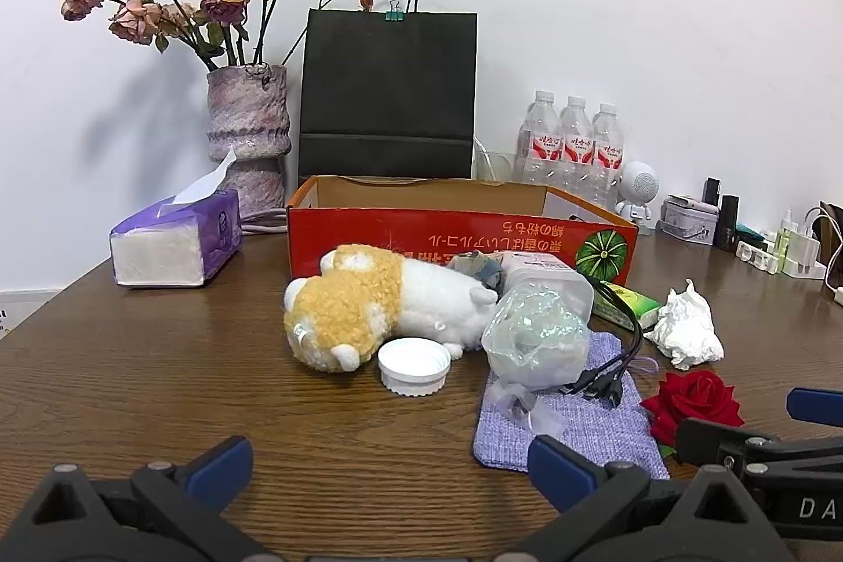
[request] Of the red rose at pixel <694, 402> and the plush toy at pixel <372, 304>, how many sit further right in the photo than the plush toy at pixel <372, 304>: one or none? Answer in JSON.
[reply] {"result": "one"}
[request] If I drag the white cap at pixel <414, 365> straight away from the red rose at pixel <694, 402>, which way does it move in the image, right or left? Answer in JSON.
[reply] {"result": "left"}
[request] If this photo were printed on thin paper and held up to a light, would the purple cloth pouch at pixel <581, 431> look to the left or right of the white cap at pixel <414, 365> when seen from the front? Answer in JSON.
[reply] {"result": "right"}
